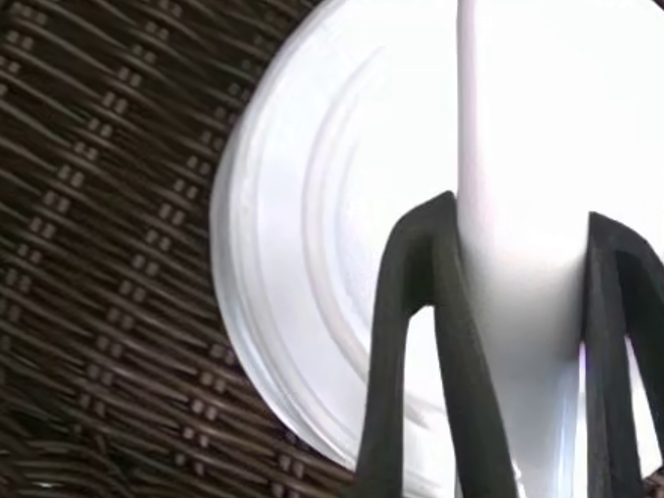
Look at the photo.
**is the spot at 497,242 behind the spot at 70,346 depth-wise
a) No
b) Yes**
a) No

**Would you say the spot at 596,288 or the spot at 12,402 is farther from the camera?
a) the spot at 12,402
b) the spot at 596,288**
a) the spot at 12,402

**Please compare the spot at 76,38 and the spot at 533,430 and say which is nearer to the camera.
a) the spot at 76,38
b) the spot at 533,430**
b) the spot at 533,430

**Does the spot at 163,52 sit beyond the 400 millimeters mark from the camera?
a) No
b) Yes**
a) No

